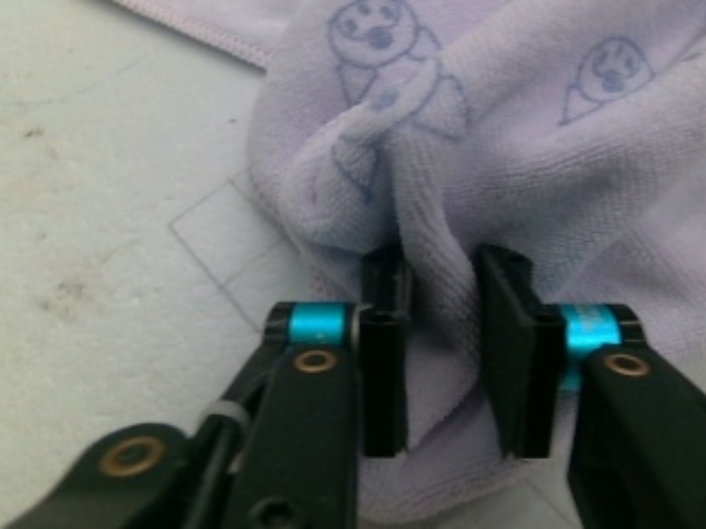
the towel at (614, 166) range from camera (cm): 8.4
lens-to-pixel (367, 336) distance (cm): 7.4
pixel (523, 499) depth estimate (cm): 9.4
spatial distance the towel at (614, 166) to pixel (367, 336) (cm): 5.5
